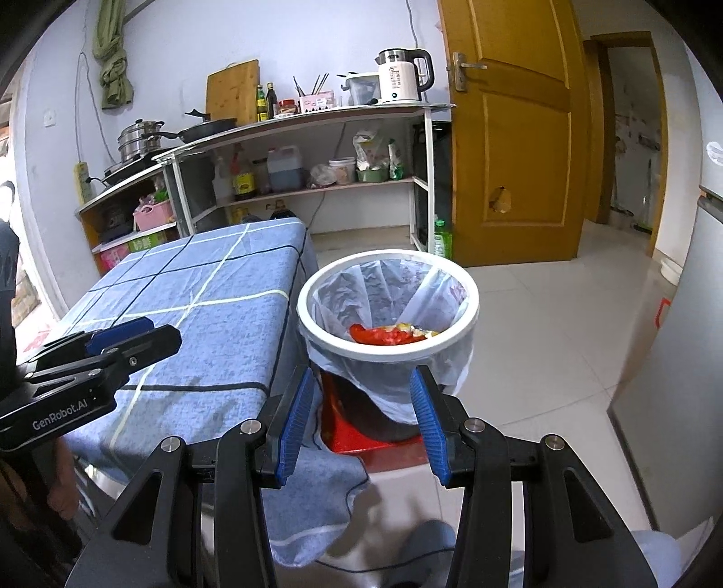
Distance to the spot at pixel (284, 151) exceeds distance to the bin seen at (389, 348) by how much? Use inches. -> 32.5
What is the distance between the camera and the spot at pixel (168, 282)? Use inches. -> 16.4
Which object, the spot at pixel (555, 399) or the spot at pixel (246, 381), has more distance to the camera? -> spot at pixel (555, 399)
